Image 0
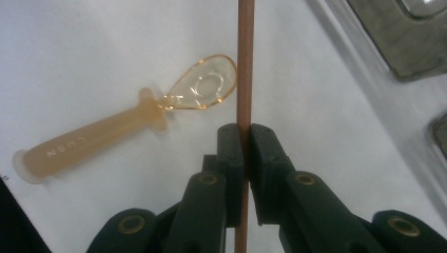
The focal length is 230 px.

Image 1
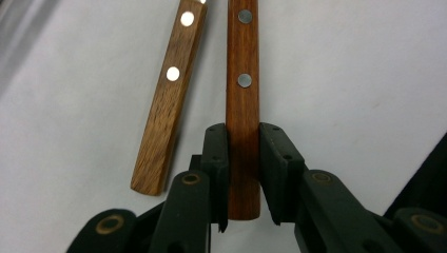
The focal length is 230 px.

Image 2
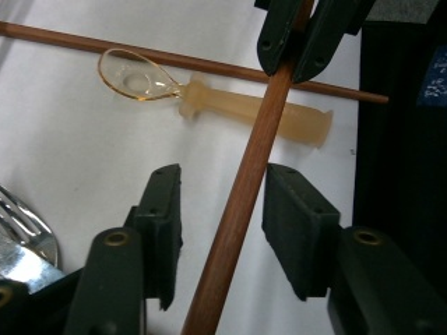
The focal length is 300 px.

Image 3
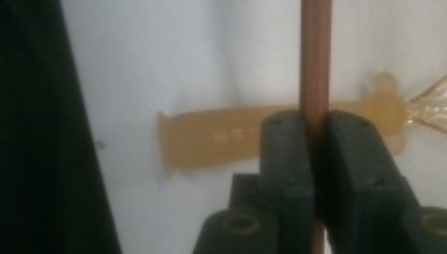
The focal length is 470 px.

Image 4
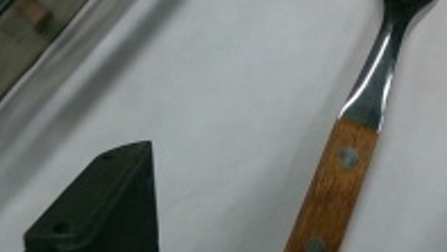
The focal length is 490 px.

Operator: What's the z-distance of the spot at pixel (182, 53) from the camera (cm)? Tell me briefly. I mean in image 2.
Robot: 18.7 centimetres from the camera.
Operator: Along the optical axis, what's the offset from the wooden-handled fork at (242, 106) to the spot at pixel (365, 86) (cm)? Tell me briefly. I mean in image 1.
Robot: Around 2.5 centimetres deeper.
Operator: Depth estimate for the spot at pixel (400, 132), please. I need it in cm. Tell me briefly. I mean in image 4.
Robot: I'd estimate 15.0 centimetres.
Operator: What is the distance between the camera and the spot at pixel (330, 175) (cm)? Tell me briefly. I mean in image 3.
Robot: It's roughly 8.7 centimetres from the lens.
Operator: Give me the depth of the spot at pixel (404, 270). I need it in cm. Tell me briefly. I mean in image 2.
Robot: 5.3 centimetres or so.
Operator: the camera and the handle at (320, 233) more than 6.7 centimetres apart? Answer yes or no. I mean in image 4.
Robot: Yes
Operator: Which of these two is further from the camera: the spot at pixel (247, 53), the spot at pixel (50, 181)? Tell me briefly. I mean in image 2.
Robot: The spot at pixel (247, 53).
